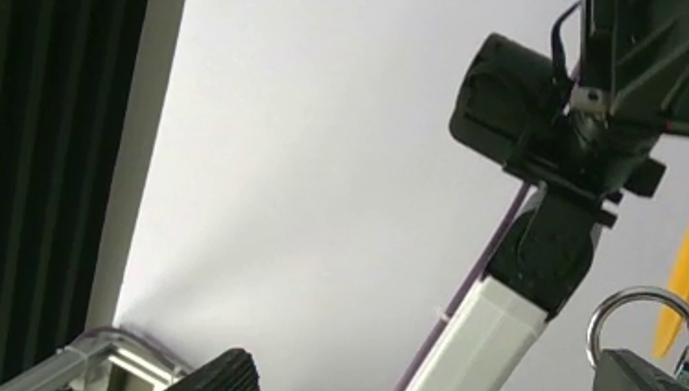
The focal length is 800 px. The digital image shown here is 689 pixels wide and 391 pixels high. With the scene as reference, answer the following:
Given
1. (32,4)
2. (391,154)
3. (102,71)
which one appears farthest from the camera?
(102,71)

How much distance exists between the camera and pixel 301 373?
1.028m

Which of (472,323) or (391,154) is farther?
(391,154)

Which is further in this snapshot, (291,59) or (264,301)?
(264,301)

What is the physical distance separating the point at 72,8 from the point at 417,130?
1856 millimetres

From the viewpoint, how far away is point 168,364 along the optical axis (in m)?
1.107

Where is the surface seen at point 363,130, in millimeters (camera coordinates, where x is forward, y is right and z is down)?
(906, 24, -72)

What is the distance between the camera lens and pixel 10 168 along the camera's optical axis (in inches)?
98.76

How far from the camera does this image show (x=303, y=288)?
99.6 centimetres

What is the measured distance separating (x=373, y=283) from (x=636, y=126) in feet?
1.909

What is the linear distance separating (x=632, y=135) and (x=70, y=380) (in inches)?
34.42

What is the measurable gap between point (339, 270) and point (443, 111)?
0.237m

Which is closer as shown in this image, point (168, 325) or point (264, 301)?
point (264, 301)

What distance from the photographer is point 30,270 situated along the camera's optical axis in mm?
2826

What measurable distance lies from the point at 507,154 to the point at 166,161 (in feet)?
2.093

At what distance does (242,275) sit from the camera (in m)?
1.034

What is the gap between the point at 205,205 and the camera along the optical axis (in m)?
1.032

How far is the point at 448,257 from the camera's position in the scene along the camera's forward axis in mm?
894

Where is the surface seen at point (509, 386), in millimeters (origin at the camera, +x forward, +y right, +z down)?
(889, 190, 219)

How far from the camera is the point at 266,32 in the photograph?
93.2cm

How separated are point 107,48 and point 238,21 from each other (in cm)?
185.0

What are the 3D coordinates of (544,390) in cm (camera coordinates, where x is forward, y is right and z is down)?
(87.0, 22.6, 22.0)

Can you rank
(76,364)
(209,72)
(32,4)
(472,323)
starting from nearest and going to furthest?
(472,323), (209,72), (76,364), (32,4)
